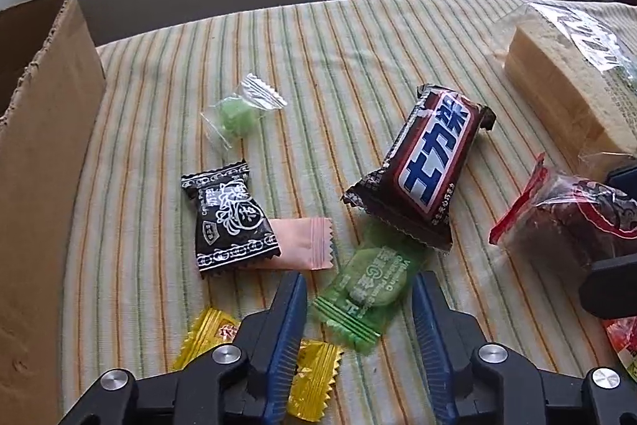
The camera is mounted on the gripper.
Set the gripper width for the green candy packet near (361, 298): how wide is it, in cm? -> About 2.4 centimeters
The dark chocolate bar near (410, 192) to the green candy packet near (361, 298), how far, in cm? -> About 4.0 centimeters
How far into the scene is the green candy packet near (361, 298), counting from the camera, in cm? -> About 12.2 centimeters
